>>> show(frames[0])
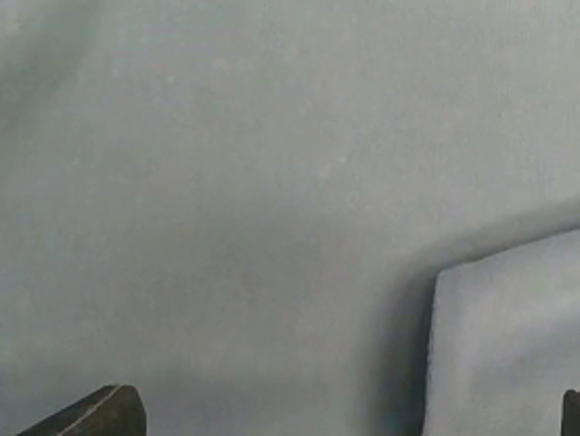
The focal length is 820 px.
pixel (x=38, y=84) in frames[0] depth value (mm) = 194
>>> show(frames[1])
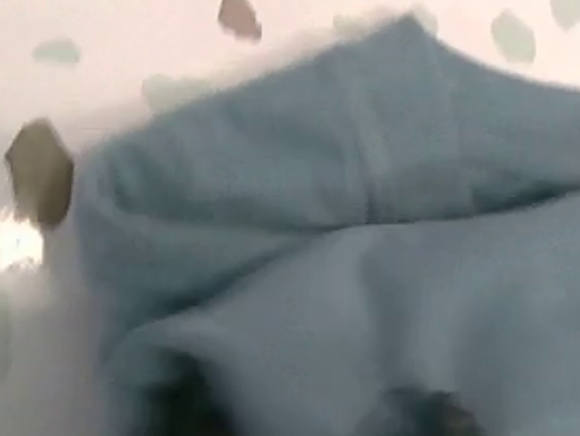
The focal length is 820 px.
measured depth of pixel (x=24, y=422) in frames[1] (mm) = 163
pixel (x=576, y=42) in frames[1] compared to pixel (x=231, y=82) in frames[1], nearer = pixel (x=231, y=82) in frames[1]
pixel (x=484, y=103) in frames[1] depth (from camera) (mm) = 201
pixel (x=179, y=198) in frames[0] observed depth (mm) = 204
